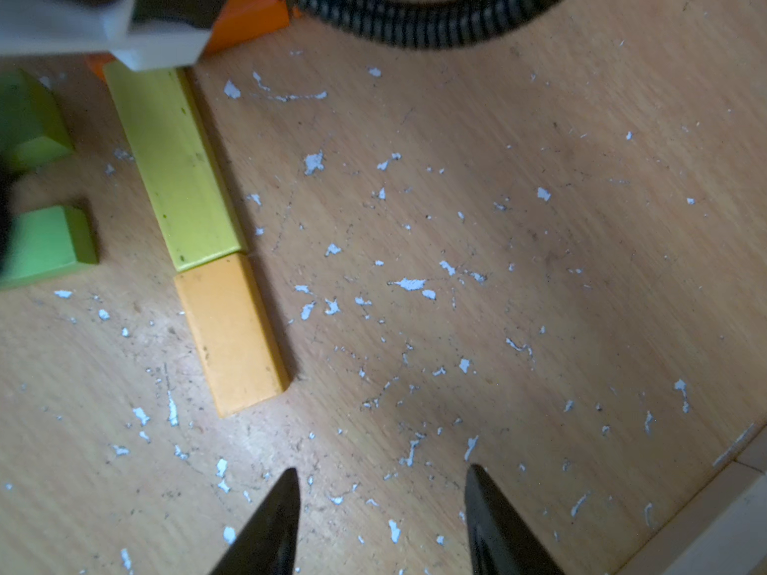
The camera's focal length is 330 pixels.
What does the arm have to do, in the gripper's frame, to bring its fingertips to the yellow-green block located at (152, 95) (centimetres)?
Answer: 9.6 centimetres to the left, 9.6 centimetres up and 10.1 centimetres forward
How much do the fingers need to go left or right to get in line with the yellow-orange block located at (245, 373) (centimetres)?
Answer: 5.5 centimetres to the left
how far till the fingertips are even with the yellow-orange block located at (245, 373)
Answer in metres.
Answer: 0.049 metres
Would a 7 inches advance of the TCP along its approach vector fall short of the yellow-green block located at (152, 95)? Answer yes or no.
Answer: no
